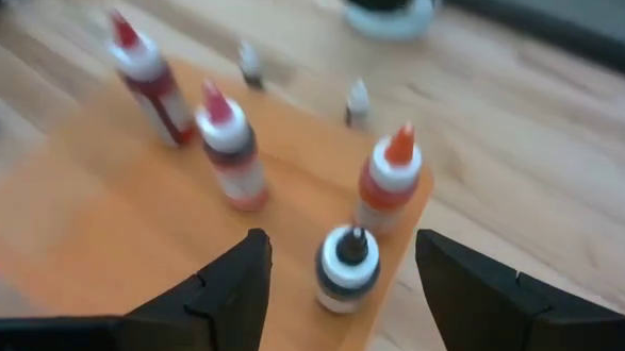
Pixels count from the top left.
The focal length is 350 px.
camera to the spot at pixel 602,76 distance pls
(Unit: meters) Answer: 0.360 meters
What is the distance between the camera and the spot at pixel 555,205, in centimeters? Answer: 28.6 centimeters
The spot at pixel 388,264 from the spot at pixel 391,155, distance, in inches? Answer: 4.3 inches
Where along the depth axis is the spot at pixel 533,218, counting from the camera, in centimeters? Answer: 28.0 centimeters
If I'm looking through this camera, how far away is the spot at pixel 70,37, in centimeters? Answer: 39.4 centimeters
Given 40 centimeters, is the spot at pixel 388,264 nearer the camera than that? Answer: yes
